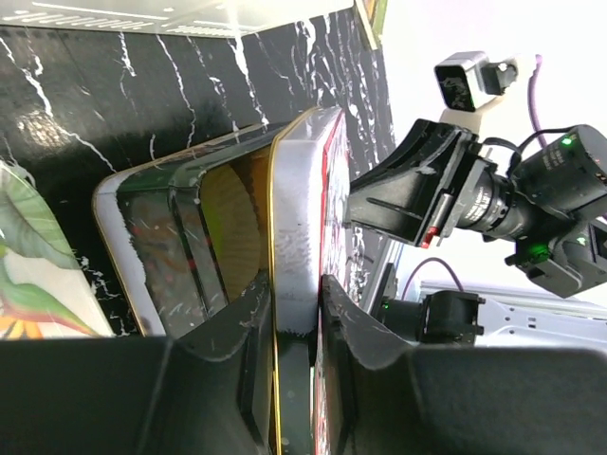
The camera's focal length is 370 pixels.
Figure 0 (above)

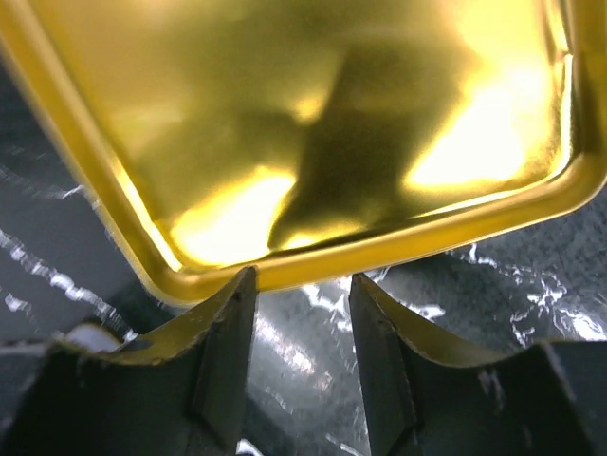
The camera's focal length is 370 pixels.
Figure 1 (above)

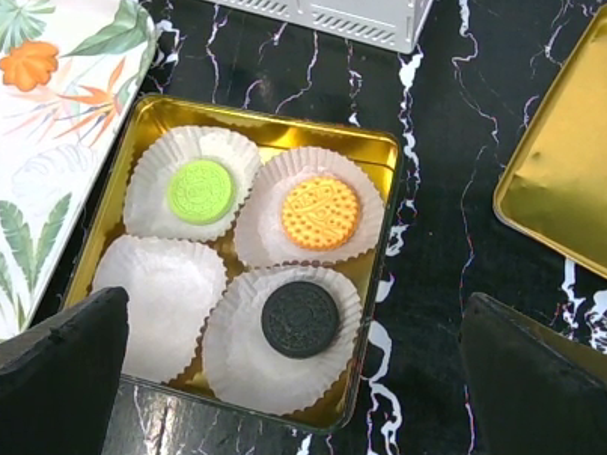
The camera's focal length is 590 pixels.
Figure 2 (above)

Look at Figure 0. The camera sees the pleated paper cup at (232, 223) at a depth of 163 mm.
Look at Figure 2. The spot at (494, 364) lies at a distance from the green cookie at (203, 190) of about 290 mm.
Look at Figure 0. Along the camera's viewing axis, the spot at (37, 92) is 150 mm out.
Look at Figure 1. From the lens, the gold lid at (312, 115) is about 133 mm away.
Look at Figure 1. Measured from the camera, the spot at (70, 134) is 144 mm away.
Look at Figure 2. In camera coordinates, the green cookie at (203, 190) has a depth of 387 mm.
